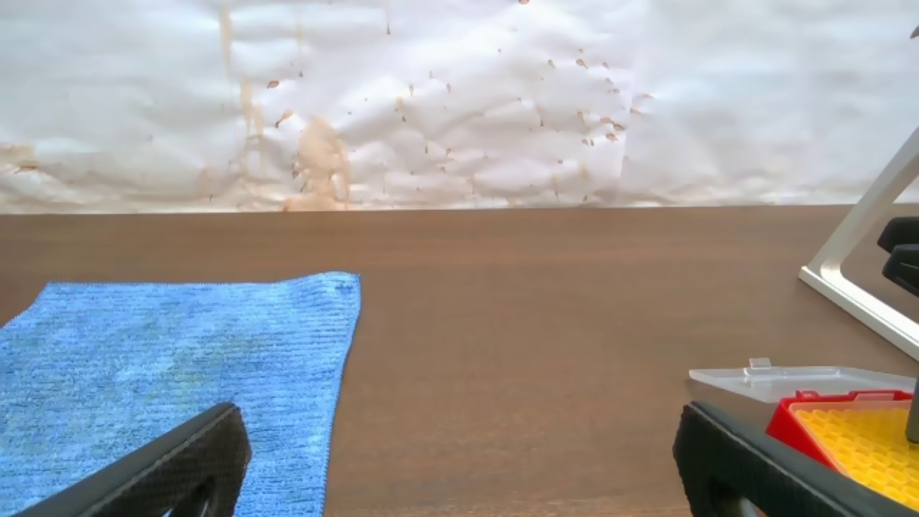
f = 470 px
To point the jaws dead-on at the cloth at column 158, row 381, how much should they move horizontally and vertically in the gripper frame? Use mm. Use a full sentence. To line the gripper up with the cloth at column 158, row 381 in its own frame, it should move 225 mm to the left and 156 mm down.
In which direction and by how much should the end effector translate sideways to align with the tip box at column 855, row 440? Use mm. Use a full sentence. The sideways correction needed to align the end effector with the tip box at column 855, row 440 is 200 mm to the right.
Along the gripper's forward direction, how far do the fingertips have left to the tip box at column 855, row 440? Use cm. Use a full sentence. The gripper's remaining advance to be level with the tip box at column 855, row 440 is 11.2 cm.
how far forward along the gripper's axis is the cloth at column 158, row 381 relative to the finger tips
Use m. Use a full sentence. The forward offset of the cloth at column 158, row 381 from the gripper's fingertips along the gripper's pointing direction is 0.178 m.
